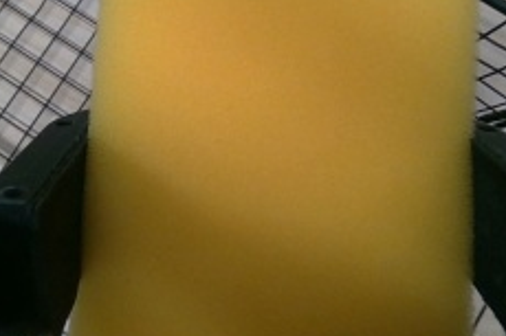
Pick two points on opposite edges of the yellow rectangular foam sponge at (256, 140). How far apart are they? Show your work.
Physical size ≈ 6.4 cm
Edge pixels: (92, 137), (468, 146)
Apparent size = √((468 - 92)² + (146 - 137)²) = 376 px
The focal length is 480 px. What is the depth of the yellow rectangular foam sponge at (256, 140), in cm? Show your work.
Depth = focal length × physical size / apparent size = 480 × 6.4 / 376 = 8.2 cm
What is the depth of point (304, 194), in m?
0.080
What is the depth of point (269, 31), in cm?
8.1
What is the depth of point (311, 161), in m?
0.080
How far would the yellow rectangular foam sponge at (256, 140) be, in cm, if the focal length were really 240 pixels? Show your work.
Depth = focal length × physical size / apparent size = 240 × 6.4 / 376 = 4.1 cm
